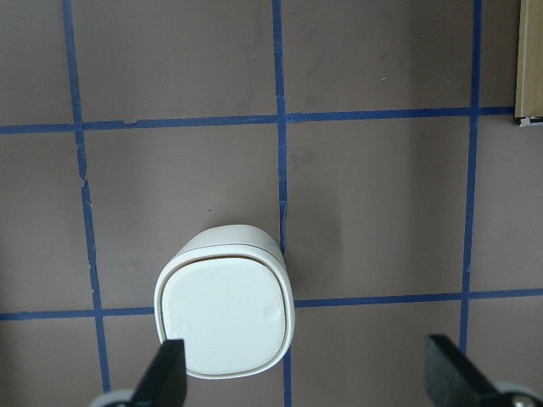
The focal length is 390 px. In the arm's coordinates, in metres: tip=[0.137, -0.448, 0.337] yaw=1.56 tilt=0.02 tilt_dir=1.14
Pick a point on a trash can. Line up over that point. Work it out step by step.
Trash can: at (226, 313)
Where the gripper would land: (279, 223)
Gap right in the picture ≈ -0.054 m
Gap up in the picture ≈ -0.061 m
Picture right, in the arm's axes = (cos(yaw), sin(yaw)) = (cos(1.56), sin(1.56)) = (0.011, 1.000)
Picture up, in the arm's axes = (-sin(yaw), cos(yaw)) = (-1.000, 0.011)
Move = gap right · picture right + gap up · picture up = -0.054 · (0.011, 1.000) + (-0.061) · (-1.000, 0.011) = (0.060, -0.055) m
Target = tip + move = (0.137, -0.448) + (0.060, -0.055) = (0.197, -0.503) m
Distance to move = √(0.060² + (-0.055)²) = 0.081 m
Lined up before the move (within 0.02 m)? 0.081 ≥ 0.02, so no
